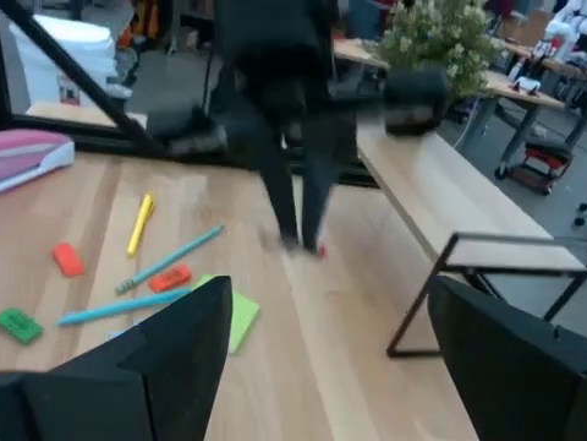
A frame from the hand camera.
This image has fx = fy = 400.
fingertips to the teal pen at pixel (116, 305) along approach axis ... 26 centimetres.
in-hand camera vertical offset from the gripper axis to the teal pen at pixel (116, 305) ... Down 17 centimetres.
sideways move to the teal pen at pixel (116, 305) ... Left 20 centimetres.
